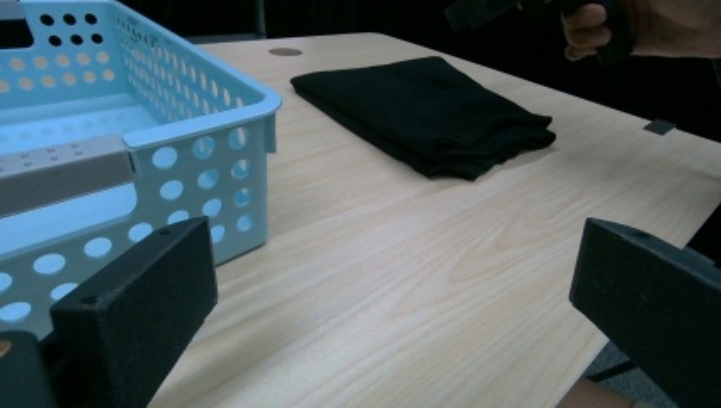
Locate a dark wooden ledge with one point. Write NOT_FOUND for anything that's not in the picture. NOT_FOUND
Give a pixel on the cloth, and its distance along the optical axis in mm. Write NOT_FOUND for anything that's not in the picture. (425, 109), 344mm
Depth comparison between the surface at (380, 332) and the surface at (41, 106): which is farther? The surface at (41, 106).
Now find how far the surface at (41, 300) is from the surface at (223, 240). 71mm.
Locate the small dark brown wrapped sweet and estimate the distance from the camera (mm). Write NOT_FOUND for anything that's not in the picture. NOT_FOUND
